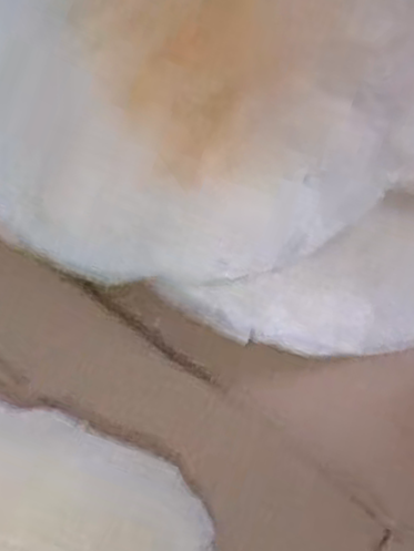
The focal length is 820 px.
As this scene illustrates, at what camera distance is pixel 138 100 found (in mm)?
534

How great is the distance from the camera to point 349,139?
518mm

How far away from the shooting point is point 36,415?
477 millimetres

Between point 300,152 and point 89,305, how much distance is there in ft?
0.541

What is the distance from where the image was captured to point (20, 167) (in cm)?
52.7

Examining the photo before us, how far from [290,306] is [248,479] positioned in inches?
4.27

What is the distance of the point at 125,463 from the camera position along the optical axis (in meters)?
0.472

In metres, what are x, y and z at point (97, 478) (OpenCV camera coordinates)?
(-0.061, 0.113, 0.466)

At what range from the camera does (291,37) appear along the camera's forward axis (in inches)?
20.85

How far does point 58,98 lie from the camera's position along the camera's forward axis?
1.780 ft

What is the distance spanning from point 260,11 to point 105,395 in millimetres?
266

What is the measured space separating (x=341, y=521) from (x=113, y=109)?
291mm

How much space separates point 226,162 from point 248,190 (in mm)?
23

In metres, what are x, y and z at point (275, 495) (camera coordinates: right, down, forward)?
(0.040, 0.127, 0.477)

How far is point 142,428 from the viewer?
0.496 m

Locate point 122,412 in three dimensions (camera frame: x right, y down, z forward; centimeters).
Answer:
(-5.0, 8.2, 50.0)

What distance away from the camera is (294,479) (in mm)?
482
